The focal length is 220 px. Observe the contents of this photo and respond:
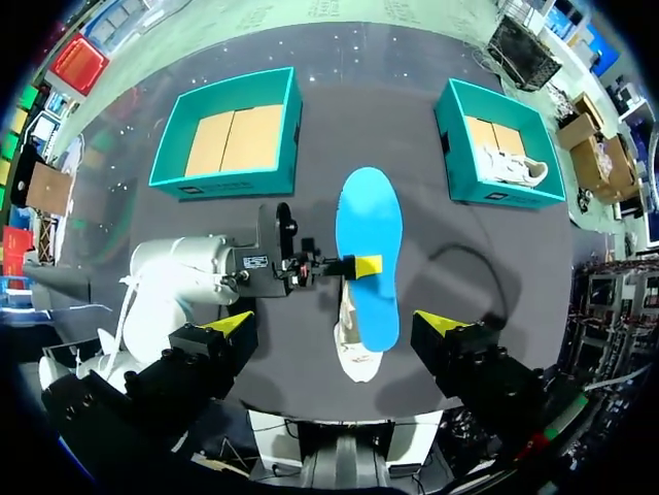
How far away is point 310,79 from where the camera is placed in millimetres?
546

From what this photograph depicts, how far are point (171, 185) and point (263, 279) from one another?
40.0cm

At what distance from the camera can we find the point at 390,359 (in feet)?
1.522

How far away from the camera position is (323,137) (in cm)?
53.4

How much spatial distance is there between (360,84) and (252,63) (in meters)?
0.337

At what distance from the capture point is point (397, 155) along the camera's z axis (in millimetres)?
519

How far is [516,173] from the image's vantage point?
0.395m

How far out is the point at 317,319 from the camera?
1.590 ft

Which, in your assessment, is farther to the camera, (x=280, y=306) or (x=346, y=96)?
(x=346, y=96)

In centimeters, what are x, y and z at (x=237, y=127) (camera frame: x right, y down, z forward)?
(-29.0, -32.8, 54.7)

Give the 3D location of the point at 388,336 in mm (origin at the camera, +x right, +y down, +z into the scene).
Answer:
(78, 142, 284)

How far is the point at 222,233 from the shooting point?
0.519 m

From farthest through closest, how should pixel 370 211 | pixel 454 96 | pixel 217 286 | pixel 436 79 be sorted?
1. pixel 436 79
2. pixel 454 96
3. pixel 370 211
4. pixel 217 286

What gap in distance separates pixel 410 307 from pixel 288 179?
1.344 feet

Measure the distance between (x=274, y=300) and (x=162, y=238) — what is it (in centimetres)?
42.5

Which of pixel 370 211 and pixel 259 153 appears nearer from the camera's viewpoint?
pixel 370 211

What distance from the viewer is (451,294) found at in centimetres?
47.5
